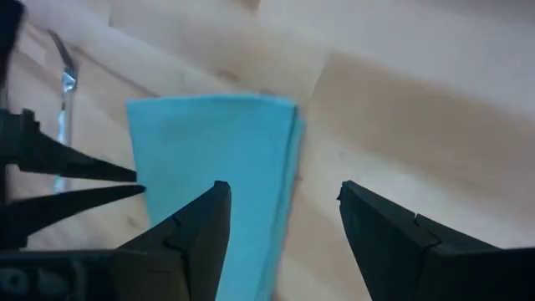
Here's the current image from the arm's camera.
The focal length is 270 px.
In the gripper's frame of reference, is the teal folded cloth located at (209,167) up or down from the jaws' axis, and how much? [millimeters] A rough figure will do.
down 25 millimeters
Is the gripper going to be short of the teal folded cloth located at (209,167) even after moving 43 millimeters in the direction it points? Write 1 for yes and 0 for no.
1
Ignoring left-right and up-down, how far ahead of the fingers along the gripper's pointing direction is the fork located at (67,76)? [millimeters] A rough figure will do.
roughly 229 millimeters
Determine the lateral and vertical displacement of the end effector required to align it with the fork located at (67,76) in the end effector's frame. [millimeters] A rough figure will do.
left 244 millimeters, up 25 millimeters
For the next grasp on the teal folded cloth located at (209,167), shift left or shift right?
left
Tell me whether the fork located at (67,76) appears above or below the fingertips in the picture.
above
